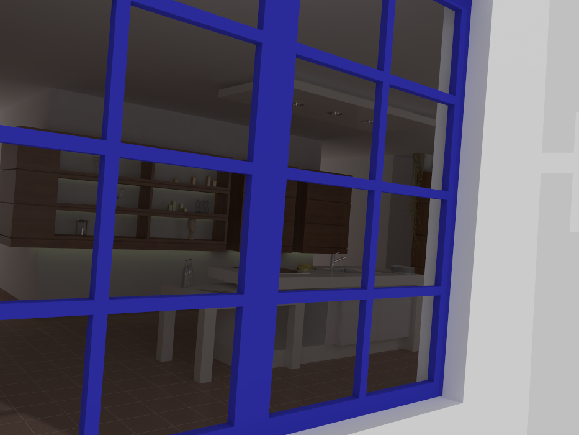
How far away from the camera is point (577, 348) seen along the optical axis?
97.9 inches

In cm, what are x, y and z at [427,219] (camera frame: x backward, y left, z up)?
(-686, -172, -2)

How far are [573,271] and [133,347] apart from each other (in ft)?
12.7

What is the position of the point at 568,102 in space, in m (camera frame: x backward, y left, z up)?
(-2.31, -1.17, 0.48)

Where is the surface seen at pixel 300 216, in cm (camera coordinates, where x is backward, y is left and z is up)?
(-792, -15, 1)

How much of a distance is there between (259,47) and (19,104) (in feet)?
21.4

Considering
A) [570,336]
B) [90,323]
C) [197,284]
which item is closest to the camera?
[90,323]

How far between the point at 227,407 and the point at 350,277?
73.0 inches

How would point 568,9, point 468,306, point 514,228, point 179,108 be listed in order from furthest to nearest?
1. point 179,108
2. point 568,9
3. point 514,228
4. point 468,306

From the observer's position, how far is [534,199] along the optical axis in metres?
2.17

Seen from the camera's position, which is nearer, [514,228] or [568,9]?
[514,228]

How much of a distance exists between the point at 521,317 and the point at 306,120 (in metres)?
4.95

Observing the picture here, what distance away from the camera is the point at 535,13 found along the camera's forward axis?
6.91ft

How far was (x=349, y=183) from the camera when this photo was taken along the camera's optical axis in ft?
5.34

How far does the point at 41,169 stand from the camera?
5551mm

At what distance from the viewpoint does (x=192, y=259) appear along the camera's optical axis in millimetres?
7128

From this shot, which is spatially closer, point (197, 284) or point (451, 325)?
point (451, 325)

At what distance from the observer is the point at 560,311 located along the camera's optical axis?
2358 mm

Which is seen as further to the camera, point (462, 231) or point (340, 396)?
point (340, 396)

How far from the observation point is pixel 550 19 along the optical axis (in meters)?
2.18

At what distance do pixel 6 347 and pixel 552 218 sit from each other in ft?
14.6

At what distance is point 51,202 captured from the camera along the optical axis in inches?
221

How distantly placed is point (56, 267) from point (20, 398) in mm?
2676
